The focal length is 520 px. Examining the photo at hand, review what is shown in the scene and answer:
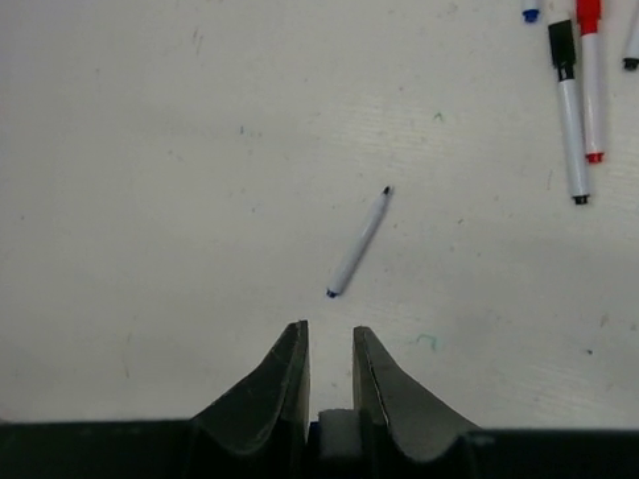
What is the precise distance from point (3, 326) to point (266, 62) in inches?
16.79

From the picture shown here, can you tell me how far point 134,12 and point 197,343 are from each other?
0.297 m

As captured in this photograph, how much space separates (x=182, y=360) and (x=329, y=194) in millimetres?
200

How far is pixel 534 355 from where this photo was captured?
30.9cm

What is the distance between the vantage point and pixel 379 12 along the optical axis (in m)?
0.353

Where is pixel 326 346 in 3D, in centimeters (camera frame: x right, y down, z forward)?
(0.5, 7.8, 37.9)

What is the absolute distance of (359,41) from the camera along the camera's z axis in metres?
0.360

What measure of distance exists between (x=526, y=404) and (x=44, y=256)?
1.562 feet

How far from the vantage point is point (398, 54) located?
34.7cm

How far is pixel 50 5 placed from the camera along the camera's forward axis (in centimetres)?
52.2

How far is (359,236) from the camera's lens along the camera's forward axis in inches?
14.17

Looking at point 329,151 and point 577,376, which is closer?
point 577,376

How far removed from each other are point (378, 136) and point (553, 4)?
5.14 inches

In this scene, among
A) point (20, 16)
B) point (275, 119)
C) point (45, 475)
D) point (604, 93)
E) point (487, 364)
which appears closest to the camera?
point (45, 475)

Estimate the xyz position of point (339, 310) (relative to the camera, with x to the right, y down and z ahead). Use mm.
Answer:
(15, 51, 373)

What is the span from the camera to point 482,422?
1.067 ft

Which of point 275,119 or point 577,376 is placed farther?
point 275,119

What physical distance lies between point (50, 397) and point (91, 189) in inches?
8.90

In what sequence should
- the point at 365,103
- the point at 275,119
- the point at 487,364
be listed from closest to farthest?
the point at 487,364
the point at 365,103
the point at 275,119

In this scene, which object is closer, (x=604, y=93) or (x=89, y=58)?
(x=604, y=93)

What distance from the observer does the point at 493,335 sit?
0.321 m

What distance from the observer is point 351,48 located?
36.3cm

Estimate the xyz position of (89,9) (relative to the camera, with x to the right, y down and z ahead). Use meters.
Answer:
(-0.216, -0.216, 0.495)
